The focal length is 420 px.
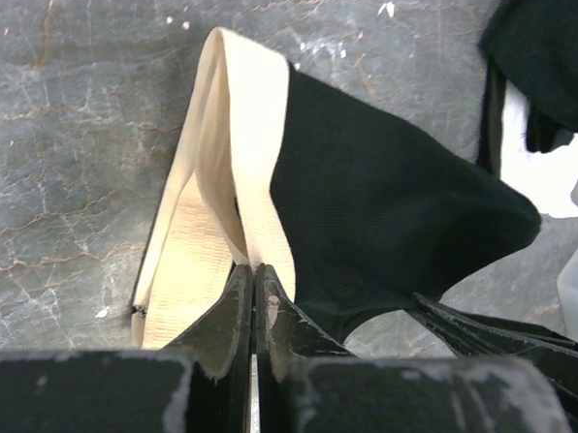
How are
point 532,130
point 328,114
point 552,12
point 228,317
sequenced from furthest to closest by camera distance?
point 532,130, point 552,12, point 328,114, point 228,317

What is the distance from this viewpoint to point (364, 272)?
0.805 feet

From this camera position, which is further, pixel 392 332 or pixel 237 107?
pixel 392 332

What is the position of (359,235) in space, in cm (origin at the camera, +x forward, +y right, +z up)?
(24.0, 3.9, -1.1)

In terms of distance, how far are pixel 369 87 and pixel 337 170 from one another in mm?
57

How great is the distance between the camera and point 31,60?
147mm

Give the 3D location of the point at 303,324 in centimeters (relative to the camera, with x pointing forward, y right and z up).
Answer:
(9.1, 0.3, -2.4)

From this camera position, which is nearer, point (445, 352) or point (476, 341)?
point (476, 341)

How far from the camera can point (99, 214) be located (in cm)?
17.3

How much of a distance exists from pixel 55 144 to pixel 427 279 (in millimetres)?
218

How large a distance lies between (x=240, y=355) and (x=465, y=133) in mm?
283

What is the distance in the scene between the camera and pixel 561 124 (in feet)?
1.024

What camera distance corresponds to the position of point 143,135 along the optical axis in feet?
0.579

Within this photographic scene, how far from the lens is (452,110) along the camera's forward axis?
0.967 ft

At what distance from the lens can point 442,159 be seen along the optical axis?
10.30 inches

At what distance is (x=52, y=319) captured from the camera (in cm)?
17.2

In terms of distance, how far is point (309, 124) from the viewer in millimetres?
216

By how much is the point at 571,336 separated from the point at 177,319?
51.1 centimetres

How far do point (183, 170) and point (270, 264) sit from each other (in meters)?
0.070

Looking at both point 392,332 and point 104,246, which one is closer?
point 104,246

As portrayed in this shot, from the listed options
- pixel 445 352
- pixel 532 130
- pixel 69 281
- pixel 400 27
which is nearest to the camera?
pixel 69 281

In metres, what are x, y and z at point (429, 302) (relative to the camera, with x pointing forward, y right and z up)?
(0.236, 0.077, -0.048)

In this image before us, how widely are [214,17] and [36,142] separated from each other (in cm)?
9.2
